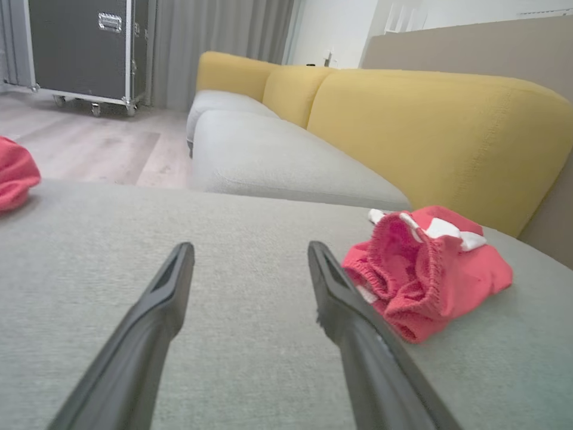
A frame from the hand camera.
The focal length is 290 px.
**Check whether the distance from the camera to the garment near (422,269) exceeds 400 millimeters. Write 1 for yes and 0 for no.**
0

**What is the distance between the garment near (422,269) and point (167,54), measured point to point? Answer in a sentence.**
Going straight from the garment near (422,269) to point (167,54) covers 3676 millimeters.

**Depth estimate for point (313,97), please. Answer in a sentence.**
In this image, the depth of point (313,97) is roughly 1724 millimeters.

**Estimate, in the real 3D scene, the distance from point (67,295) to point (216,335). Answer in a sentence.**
The 3D distance between point (67,295) and point (216,335) comes to 116 millimeters.

